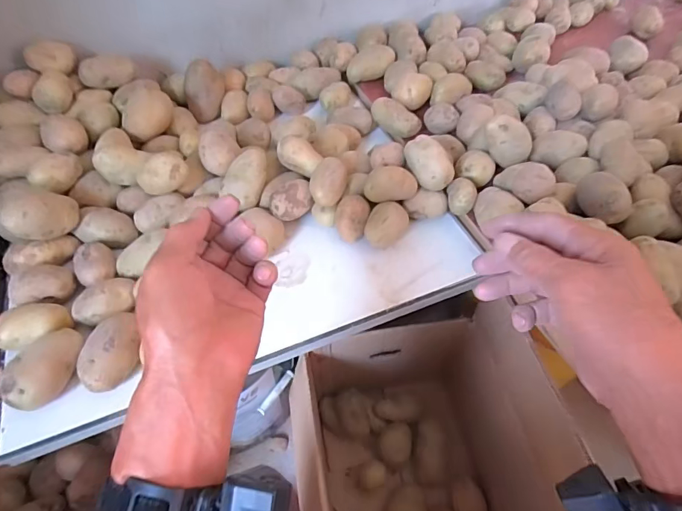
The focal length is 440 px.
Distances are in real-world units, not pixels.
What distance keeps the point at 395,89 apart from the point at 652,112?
15.53 inches

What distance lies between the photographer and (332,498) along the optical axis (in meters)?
0.769

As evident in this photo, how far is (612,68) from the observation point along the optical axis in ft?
2.677

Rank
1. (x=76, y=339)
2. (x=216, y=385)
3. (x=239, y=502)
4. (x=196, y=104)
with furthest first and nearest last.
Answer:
1. (x=196, y=104)
2. (x=76, y=339)
3. (x=216, y=385)
4. (x=239, y=502)

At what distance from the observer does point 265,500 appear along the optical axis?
0.232 meters

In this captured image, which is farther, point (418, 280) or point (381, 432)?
point (381, 432)

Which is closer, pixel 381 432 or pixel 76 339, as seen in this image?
pixel 76 339

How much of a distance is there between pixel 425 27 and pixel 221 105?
461 mm

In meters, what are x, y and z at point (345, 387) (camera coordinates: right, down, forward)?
(0.008, 0.236, 0.798)

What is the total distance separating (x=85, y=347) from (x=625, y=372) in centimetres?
49.0

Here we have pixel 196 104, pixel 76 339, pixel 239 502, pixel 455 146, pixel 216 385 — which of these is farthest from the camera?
pixel 196 104

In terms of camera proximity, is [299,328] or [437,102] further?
[437,102]

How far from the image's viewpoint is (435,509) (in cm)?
71.0

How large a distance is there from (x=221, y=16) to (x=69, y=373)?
0.615 m

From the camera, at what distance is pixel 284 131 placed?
27.80 inches

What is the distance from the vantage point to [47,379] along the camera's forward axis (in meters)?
0.460

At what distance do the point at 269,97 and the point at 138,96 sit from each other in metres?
0.210

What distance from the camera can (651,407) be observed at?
0.231m

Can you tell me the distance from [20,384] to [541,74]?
86.1 cm

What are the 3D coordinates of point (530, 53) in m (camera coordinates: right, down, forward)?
(0.342, -0.364, 0.802)

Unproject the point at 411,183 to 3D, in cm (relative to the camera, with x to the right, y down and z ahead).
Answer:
(9.2, -9.4, 58.1)

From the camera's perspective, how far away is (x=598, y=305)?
0.252 m

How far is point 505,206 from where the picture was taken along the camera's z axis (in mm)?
560
